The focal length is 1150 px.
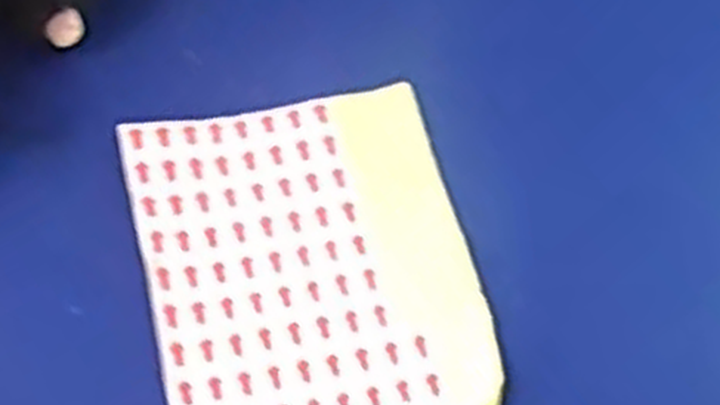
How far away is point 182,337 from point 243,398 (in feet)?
0.084

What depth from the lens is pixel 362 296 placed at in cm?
36.3

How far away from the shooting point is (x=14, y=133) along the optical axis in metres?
0.357

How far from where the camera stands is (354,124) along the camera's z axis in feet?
1.275

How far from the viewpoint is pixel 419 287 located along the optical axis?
0.364 metres

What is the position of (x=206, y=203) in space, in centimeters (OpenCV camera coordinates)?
(-5.0, 0.0, 37.0)

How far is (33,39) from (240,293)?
0.361ft

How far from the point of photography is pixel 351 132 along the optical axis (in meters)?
0.387

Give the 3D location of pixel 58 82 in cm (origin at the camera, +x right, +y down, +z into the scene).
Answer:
(-10.0, -4.0, 37.3)

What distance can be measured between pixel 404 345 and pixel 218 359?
0.057m

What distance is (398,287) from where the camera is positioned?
36.5 cm

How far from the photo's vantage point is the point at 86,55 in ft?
1.253

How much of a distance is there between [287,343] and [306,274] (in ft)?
0.077

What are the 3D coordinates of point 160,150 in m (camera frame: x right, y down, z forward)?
(-0.065, -0.017, 0.371)

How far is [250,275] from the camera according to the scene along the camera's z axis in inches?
14.25

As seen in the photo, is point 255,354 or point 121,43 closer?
point 255,354

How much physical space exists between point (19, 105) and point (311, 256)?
0.106 metres

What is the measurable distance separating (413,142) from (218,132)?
6.5 cm

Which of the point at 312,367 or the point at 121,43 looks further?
the point at 121,43

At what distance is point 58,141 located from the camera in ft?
1.193
